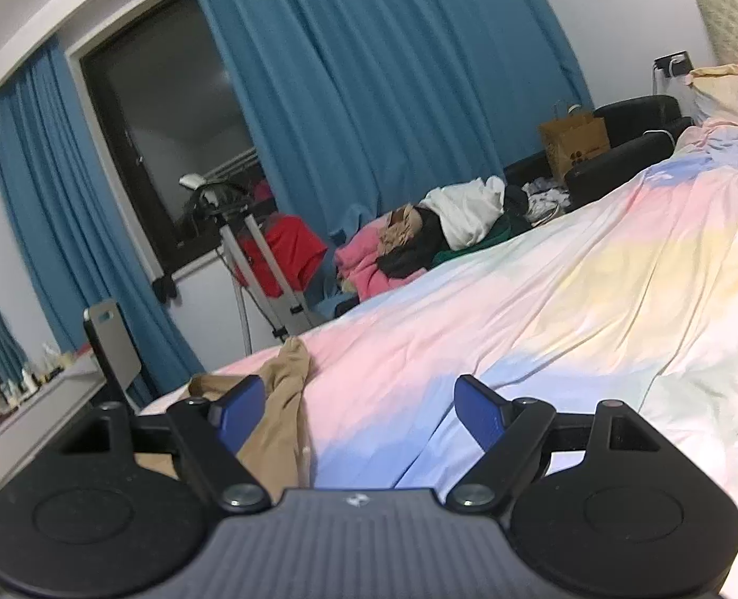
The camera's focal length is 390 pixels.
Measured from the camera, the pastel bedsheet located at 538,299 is 478 mm away.
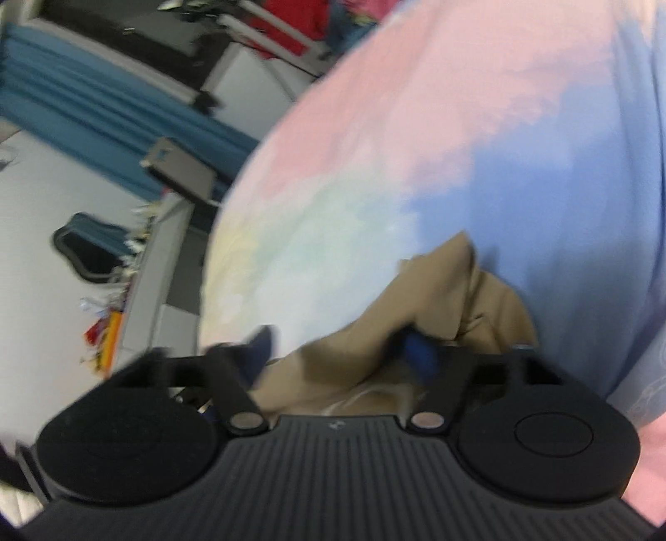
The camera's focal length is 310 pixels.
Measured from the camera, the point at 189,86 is 1448 mm away.
